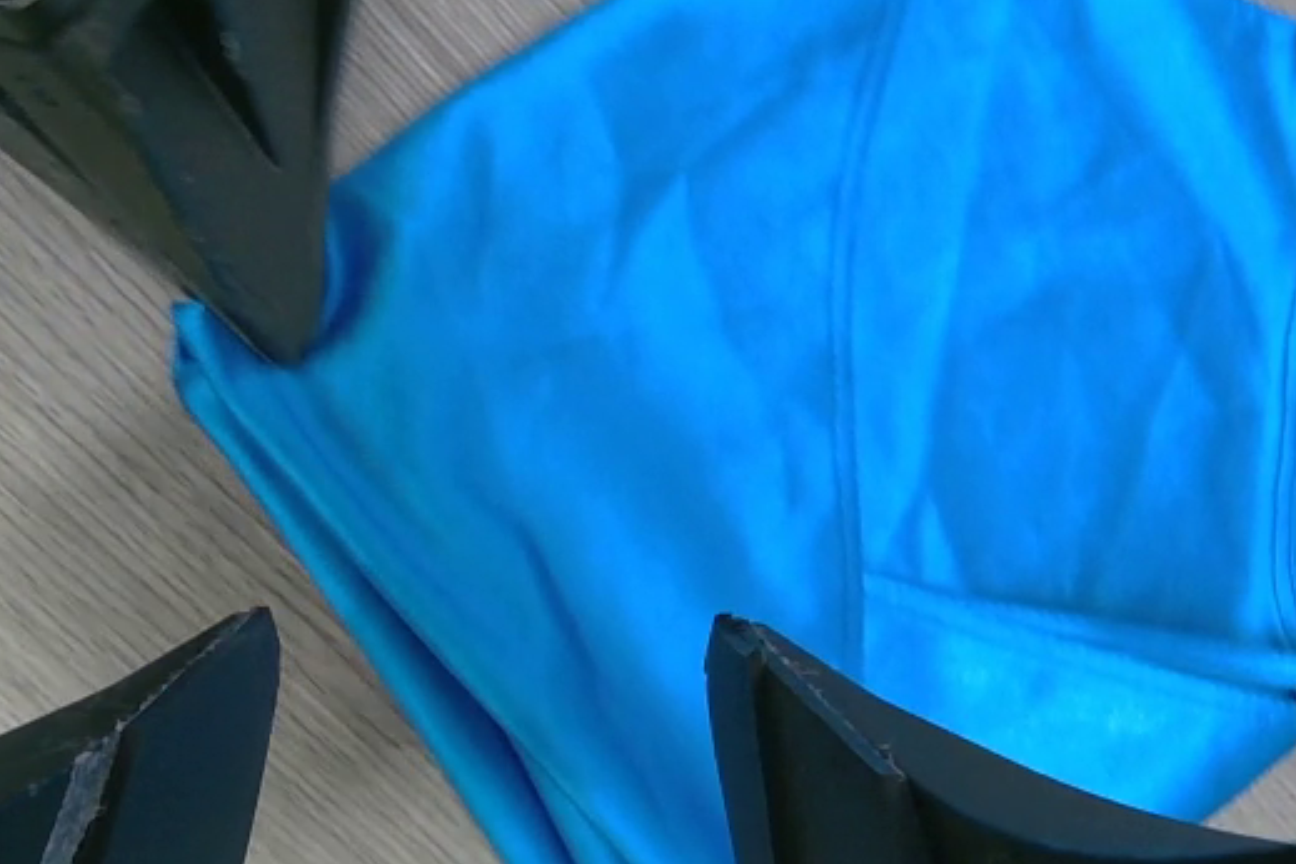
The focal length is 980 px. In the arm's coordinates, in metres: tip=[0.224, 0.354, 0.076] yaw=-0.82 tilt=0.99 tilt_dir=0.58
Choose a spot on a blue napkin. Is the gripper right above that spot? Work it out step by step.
Blue napkin: pixel (840, 298)
Spot straight below the gripper: (428, 643)
Error right in the picture ≈ 0.098 m
Error up in the picture ≈ 0.083 m
Picture right, in the arm's axes = (cos(yaw), sin(yaw)) = (cos(-0.82), sin(-0.82)) = (0.682, -0.731)
Picture up, in the arm's axes = (-sin(yaw), cos(yaw)) = (0.731, 0.682)
Move = error right × picture right + error up × picture up = 0.098 × (0.682, -0.731) + 0.083 × (0.731, 0.682) = (0.128, -0.015) m
New position = tip + move = (0.224, 0.354) + (0.128, -0.015) = (0.352, 0.339) m
Distance to move = √(0.128² + (-0.015)²) = 0.129 m
Lined up (within 0.02 m)? 0.129 ≥ 0.02, so no
